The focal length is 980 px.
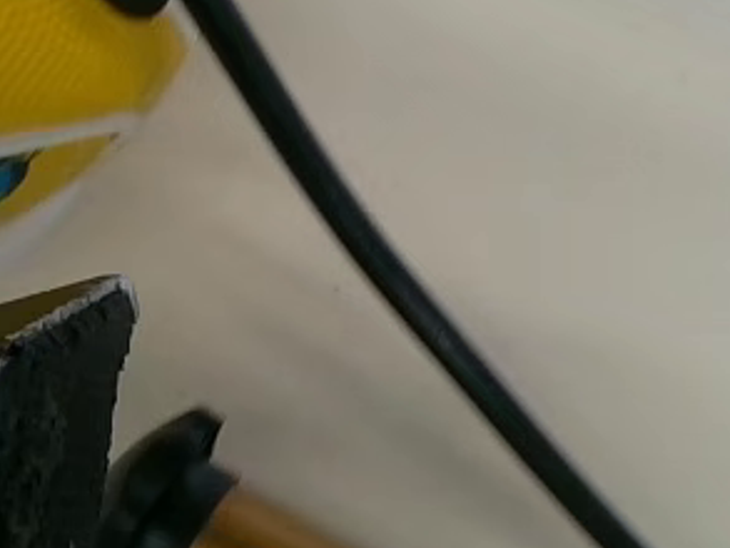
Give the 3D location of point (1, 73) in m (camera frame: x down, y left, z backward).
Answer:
(-0.031, 0.056, -0.149)

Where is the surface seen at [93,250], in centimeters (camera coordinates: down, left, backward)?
(-0.6, 6.5, -23.6)

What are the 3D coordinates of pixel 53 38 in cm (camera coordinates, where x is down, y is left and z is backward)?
(-3.7, 4.8, -15.1)

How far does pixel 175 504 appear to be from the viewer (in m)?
0.168

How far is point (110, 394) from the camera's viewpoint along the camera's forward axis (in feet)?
0.318

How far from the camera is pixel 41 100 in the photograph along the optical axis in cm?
15.8

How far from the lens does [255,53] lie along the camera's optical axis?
14.8 cm

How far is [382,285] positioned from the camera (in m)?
0.167

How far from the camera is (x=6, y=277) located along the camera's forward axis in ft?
0.737

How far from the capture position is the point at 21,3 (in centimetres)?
14.5

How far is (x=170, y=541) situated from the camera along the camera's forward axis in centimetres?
16.5

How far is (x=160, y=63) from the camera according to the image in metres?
0.178
